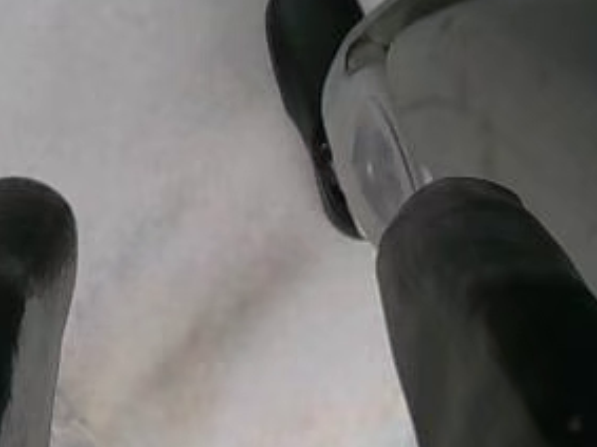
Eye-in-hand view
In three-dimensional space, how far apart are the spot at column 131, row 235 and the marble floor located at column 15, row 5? Roughly 182 mm.
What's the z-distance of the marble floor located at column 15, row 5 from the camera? Roughly 559 mm.
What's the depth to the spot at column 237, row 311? Roughly 633 mm.
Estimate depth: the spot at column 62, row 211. Roughly 97 mm.
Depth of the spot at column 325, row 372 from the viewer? Roughly 652 mm.
